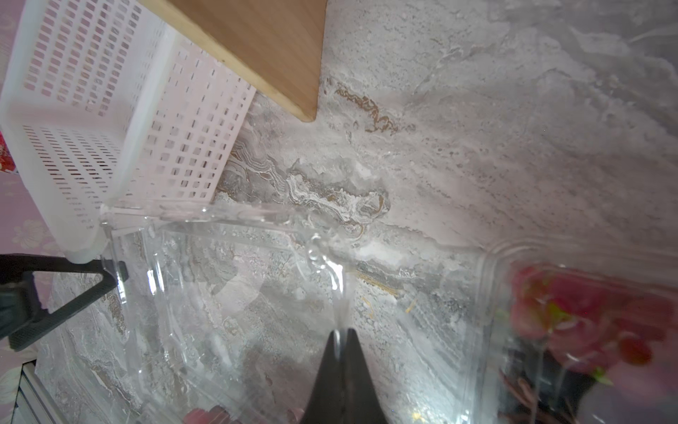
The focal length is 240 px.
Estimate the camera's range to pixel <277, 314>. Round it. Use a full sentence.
The distance between the lens and pixel <277, 314> is 0.22 metres.
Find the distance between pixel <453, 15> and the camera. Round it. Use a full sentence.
From the viewpoint of this photo, pixel <453, 15> is 0.18 metres away.
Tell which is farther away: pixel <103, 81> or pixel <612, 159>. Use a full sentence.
Between pixel <103, 81> and pixel <612, 159>, the one lying at greater depth is pixel <103, 81>.
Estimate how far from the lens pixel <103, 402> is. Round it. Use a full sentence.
From the lens, pixel <103, 402> is about 0.33 metres away.
